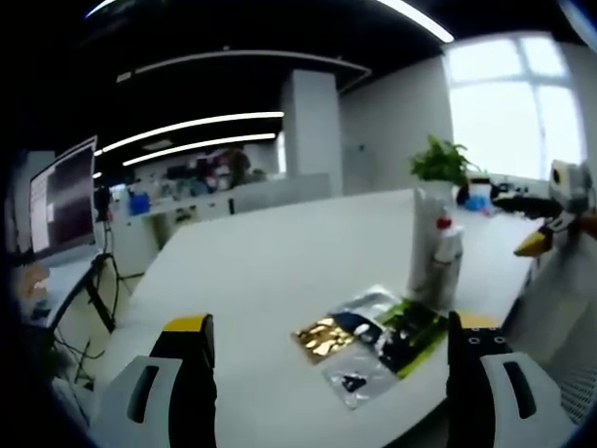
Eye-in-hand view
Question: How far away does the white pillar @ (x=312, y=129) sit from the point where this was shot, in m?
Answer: 2.692 m

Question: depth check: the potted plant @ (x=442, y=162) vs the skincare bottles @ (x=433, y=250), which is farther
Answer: the potted plant

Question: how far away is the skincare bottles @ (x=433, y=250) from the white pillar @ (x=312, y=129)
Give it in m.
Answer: 2.814 m

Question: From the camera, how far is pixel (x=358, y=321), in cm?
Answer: 25.7 cm

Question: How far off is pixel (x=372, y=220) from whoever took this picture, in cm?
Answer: 73.8 cm

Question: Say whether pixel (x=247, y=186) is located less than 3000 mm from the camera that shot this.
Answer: yes

